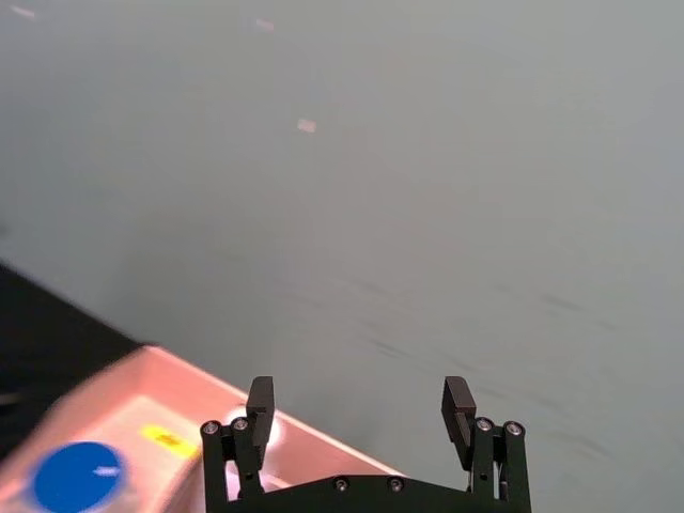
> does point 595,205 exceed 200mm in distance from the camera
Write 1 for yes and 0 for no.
1
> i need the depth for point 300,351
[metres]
about 0.518m
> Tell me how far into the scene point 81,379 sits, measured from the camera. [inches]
about 19.7in
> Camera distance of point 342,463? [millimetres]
about 350mm
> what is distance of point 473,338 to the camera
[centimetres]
about 44.2cm
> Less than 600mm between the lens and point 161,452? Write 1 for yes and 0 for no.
1
